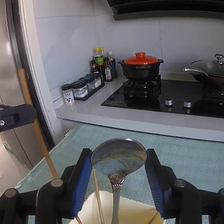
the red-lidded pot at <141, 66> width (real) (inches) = 7.9
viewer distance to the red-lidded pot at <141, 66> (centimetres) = 78.1
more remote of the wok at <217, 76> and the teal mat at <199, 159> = wok
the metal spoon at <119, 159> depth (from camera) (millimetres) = 111
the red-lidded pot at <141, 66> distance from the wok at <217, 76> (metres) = 0.372
